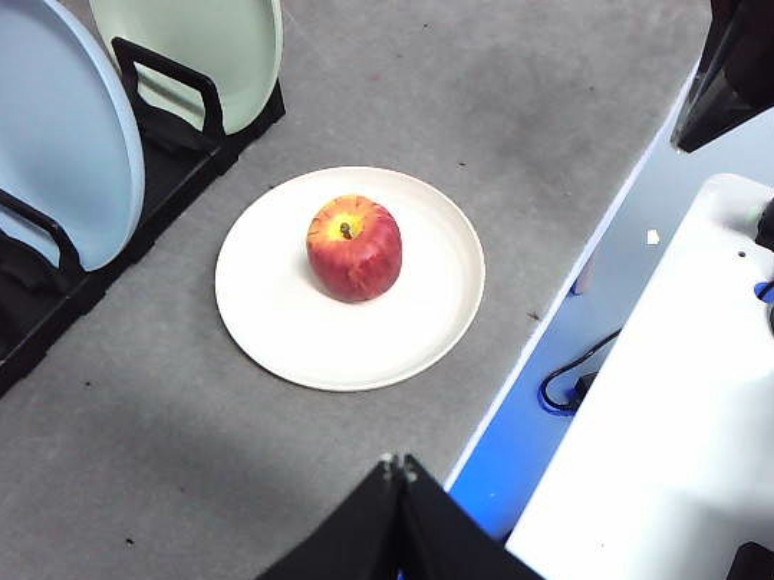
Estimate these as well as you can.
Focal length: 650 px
the cream yellow plate near [274, 323] est. width (m): 0.207
farther from lens, the pale green plate near [203, 43] or the red apple: pale green plate
estimated width of the red apple (m): 0.069
the red apple near [355, 249] to the blue plate near [29, 121] straight line (m): 0.256
distance camera to the blue plate near [29, 121] (m): 0.474
the cream yellow plate near [274, 323] depth (from camera) (m): 0.492
